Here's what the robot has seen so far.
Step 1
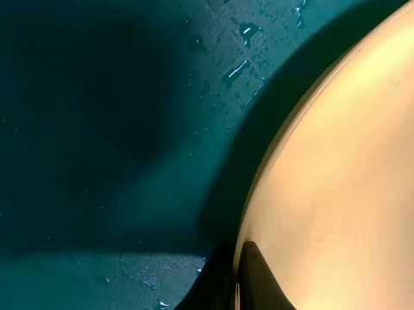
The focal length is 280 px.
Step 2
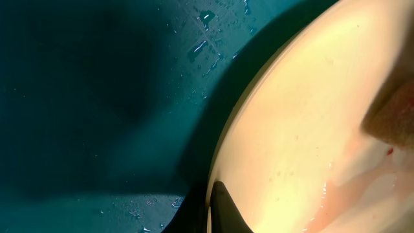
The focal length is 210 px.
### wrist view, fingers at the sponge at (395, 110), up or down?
up

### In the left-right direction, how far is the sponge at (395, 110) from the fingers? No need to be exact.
4 inches to the right

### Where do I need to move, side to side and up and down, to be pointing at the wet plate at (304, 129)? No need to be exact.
2 inches to the right, 1 inch up

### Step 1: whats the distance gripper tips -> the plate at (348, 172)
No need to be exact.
2 inches

